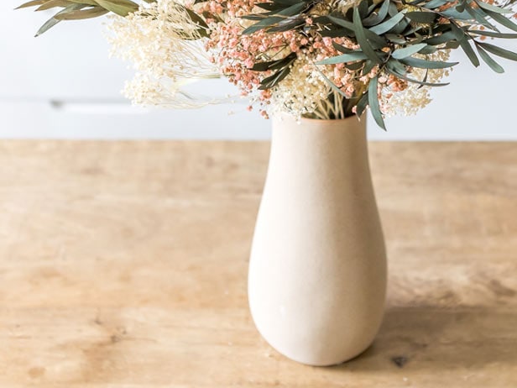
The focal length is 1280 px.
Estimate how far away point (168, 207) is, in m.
1.326
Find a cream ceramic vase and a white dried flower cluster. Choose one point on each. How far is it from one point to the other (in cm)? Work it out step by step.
Cream ceramic vase: pixel (317, 243), depth ≈ 104.1 cm
White dried flower cluster: pixel (160, 53), depth ≈ 98.4 cm
Difference across the image ≈ 19.6 cm
Depth difference = 104.1 − 98.4 = 5.7 cm
Straight-line distance = √(difference across the image² + depth difference²) = √(19.6² + 5.7²) = 20.4 cm
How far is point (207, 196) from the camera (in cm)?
135.0
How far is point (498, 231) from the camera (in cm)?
128.5
